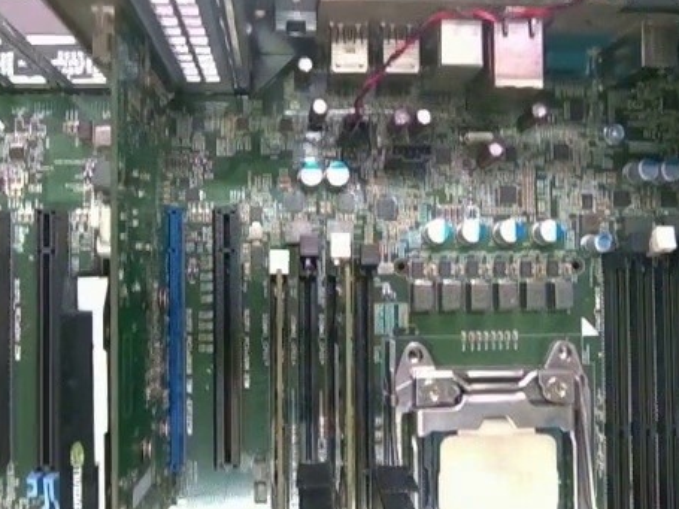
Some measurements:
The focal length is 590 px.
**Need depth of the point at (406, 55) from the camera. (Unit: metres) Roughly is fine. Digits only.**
0.21

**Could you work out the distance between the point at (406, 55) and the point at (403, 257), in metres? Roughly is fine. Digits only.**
0.07

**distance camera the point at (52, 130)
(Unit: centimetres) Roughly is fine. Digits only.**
21

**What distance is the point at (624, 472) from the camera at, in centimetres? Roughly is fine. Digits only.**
22

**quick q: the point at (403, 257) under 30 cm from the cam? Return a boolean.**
true

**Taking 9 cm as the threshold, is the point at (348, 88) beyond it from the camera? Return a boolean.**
true

